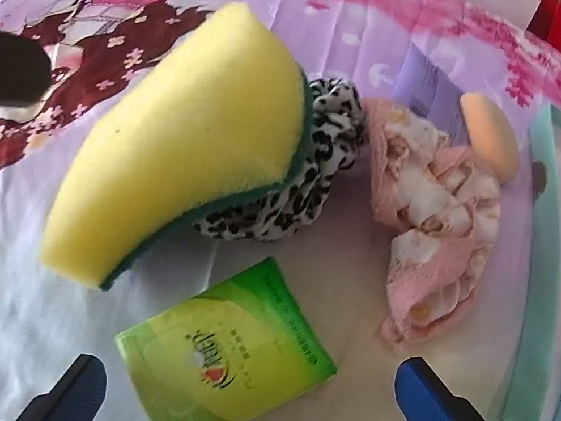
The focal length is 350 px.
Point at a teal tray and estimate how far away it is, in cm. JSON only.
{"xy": [536, 252], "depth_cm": 13.3}
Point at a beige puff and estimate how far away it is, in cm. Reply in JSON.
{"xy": [490, 139], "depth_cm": 13.7}
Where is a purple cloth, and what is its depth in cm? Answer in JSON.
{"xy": [429, 88], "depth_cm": 14.4}
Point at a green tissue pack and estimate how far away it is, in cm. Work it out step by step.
Location: (230, 361)
Opposite edges: (193, 297), (255, 419)
Span in the image = sqrt((255 - 193)^2 + (419 - 297)^2) = 137 px
Actual span ≈ 4.6 cm
Distance = focal length * actual span / span in the image = 350 * 4.6 / 137 = 11.8 cm
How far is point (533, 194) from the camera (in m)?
0.150
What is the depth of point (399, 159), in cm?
10.7
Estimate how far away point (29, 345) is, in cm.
13.2
